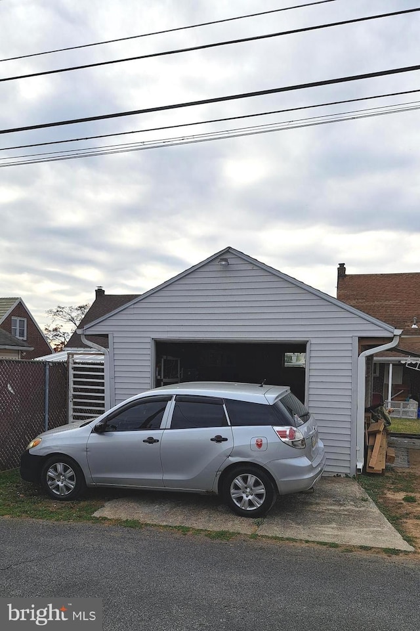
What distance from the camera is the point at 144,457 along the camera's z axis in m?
6.48

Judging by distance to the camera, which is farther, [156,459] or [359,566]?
[156,459]

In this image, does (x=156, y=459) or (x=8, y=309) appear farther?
(x=8, y=309)

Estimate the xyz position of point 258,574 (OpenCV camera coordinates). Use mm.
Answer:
(443, 2346, 4500)

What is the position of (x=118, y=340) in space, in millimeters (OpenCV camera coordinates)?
(-1847, 503, 10031)

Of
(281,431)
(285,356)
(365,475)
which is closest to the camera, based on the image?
(281,431)

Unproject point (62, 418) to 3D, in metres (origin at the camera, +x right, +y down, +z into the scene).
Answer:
(-3.25, 2.26, 10.93)

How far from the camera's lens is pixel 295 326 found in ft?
29.9

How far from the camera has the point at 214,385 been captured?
7.20m

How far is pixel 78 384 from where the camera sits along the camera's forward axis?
11156 mm

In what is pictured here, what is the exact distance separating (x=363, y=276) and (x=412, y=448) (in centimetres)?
1807

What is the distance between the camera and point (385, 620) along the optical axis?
371 cm

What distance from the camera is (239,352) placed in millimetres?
18016

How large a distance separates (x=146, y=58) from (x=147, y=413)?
17.7 feet

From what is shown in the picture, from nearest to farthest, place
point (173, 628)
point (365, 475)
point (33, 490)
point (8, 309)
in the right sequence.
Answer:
point (173, 628), point (33, 490), point (365, 475), point (8, 309)

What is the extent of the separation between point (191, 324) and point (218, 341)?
63 cm

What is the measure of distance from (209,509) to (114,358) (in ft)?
14.2

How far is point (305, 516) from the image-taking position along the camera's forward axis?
20.8ft

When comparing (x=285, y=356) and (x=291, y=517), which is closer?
(x=291, y=517)

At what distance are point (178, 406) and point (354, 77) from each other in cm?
511

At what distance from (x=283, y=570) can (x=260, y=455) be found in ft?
5.26

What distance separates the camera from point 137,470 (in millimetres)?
6539

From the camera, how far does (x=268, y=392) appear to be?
6.57 metres
